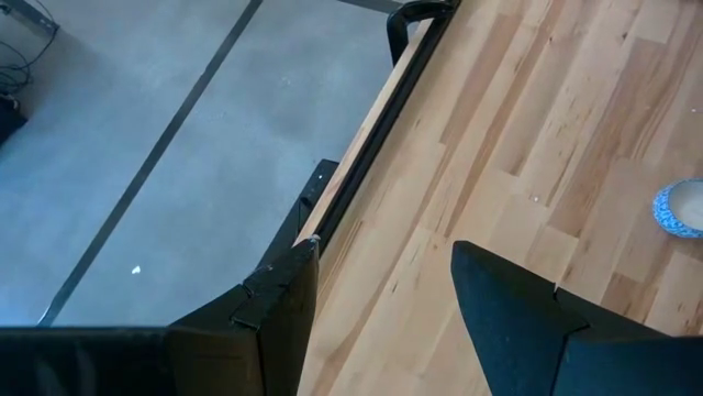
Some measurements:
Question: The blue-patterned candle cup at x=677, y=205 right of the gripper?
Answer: Yes.

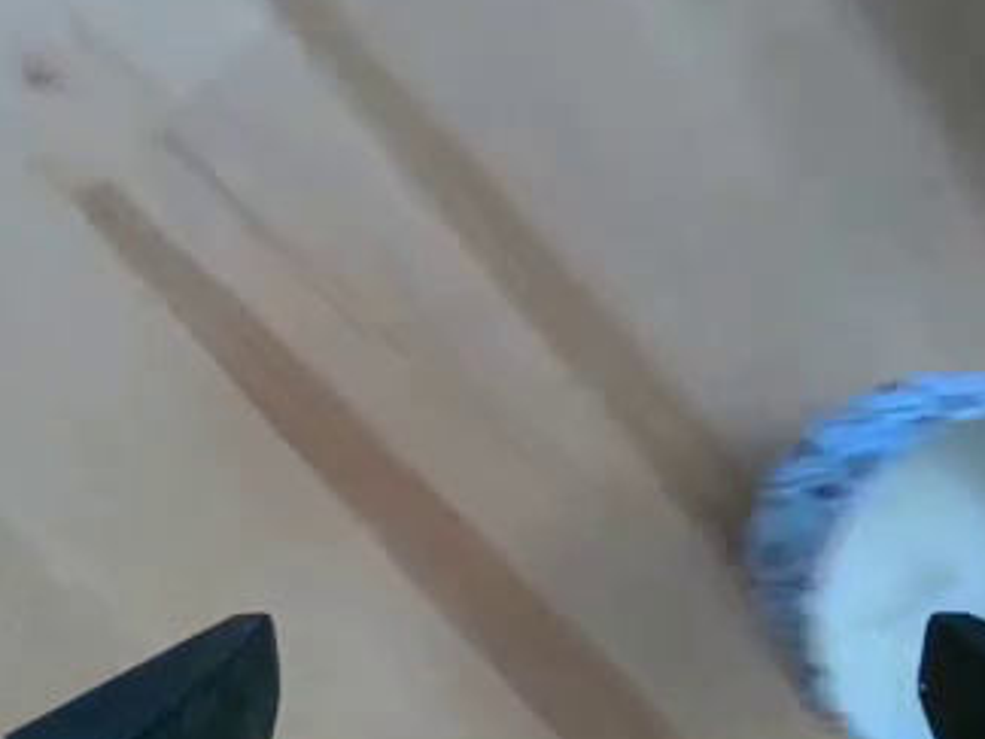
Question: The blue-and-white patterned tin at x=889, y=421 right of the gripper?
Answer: Yes.

